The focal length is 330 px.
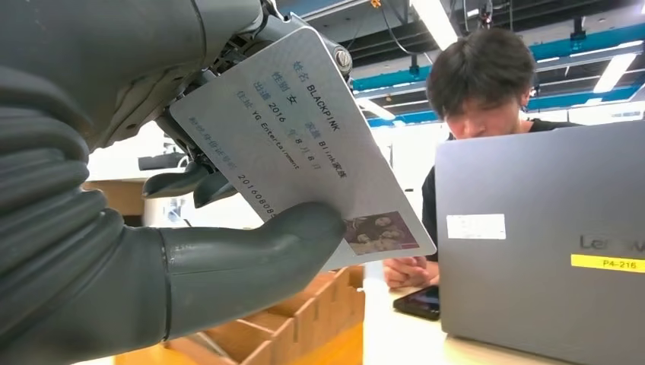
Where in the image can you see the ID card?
[297,144]

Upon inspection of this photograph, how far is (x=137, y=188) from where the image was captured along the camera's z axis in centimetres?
117.3
